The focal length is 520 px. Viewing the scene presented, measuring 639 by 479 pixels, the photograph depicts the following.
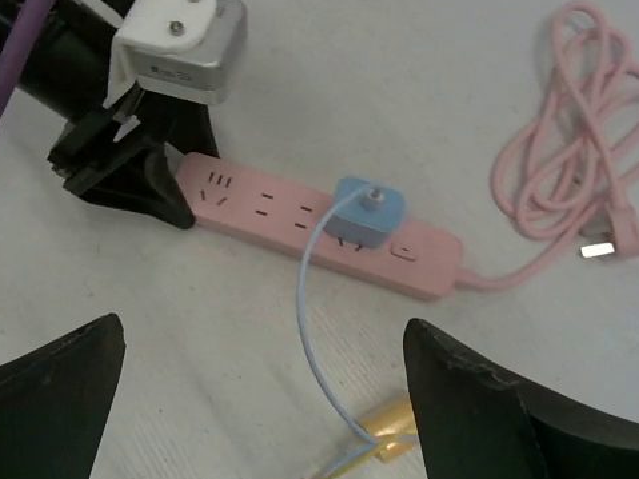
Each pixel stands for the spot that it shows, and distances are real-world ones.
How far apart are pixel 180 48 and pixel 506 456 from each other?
0.189 metres

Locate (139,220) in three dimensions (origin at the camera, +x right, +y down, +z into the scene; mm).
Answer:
(-133, -14, 378)

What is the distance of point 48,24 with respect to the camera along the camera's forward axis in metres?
0.248

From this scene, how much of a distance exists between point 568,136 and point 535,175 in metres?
0.045

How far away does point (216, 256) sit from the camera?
0.375m

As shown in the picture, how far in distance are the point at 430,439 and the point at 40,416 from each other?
0.284ft

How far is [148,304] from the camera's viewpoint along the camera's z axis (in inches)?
14.27

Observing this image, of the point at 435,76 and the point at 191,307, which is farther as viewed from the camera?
the point at 435,76

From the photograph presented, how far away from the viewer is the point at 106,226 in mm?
375

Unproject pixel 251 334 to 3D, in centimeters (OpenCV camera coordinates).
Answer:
(-4.8, 6.7, 36.2)

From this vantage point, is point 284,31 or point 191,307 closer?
point 191,307

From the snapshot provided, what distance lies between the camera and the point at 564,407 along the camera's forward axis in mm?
87

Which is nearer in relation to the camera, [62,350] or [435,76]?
[62,350]

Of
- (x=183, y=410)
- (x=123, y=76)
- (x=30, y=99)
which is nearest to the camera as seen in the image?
(x=123, y=76)

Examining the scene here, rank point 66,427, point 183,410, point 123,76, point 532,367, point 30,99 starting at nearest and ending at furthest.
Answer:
1. point 66,427
2. point 123,76
3. point 183,410
4. point 532,367
5. point 30,99

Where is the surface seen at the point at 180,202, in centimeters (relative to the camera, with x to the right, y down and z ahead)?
(-9.0, -2.4, 33.4)

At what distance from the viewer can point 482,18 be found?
442mm

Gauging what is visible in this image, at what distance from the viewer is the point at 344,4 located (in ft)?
1.433

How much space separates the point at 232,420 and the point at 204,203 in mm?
150

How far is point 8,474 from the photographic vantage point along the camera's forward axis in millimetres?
84

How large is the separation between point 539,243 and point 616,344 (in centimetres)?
8.9

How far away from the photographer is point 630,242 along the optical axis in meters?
0.396

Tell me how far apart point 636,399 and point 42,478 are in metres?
0.394
